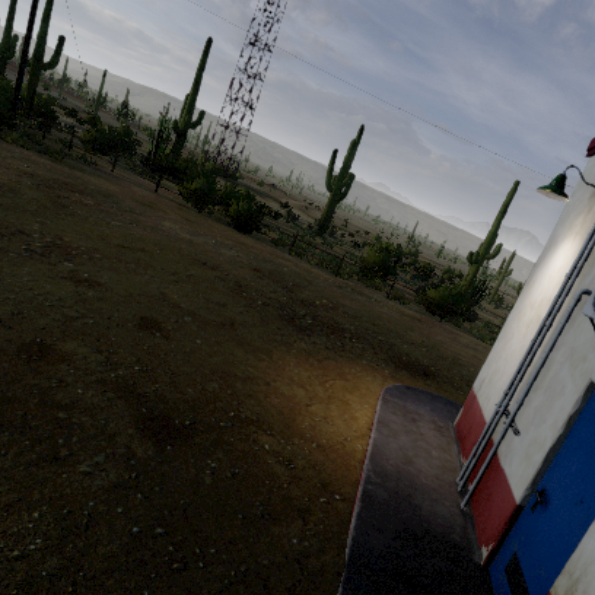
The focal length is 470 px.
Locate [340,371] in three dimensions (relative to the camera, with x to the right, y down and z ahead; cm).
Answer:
(83, 139, 852)

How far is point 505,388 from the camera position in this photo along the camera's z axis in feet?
19.8

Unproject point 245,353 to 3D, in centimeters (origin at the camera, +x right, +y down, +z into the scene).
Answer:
(-80, 93, 760)

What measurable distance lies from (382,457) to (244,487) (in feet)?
7.11

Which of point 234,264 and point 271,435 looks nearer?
point 271,435

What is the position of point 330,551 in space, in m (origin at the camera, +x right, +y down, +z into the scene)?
(0.30, 2.23, 3.90)

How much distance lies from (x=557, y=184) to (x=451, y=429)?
418 cm

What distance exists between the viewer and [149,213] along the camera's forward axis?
17272 mm

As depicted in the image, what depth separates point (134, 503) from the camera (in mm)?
3781

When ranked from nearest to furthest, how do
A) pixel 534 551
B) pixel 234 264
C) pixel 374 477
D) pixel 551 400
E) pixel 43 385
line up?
pixel 534 551 → pixel 551 400 → pixel 43 385 → pixel 374 477 → pixel 234 264

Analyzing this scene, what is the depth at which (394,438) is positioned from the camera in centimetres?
653

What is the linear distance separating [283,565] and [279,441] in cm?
187

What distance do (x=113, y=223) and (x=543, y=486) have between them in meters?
12.0

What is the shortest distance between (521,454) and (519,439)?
0.77 feet

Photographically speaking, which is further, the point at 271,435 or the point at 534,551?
the point at 271,435

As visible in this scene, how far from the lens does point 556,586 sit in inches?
121

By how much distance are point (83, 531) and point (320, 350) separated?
6129 millimetres

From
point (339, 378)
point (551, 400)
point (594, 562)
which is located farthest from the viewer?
point (339, 378)

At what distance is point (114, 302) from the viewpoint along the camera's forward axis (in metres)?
7.69

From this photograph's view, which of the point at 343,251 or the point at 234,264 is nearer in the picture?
the point at 234,264

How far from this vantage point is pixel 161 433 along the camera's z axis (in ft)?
15.7

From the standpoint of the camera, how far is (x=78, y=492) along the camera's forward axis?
3700mm

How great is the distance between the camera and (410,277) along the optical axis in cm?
3987
